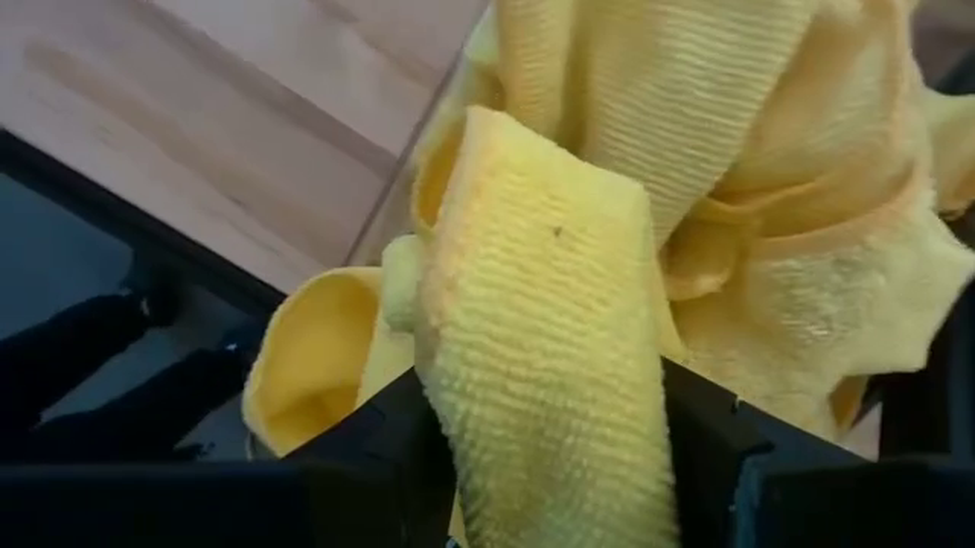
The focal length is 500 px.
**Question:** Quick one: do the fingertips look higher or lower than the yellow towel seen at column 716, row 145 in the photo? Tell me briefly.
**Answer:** The fingertips are lower in the photo.

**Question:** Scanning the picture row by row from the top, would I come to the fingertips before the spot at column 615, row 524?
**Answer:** Yes.

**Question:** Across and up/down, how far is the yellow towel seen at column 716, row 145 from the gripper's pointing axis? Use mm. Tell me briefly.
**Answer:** You'd move 42 millimetres right and 43 millimetres up.

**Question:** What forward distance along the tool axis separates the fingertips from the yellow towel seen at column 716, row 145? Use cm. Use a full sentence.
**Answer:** Along the tool axis, the yellow towel seen at column 716, row 145 sits beyond the tool tip by 2.6 centimetres.

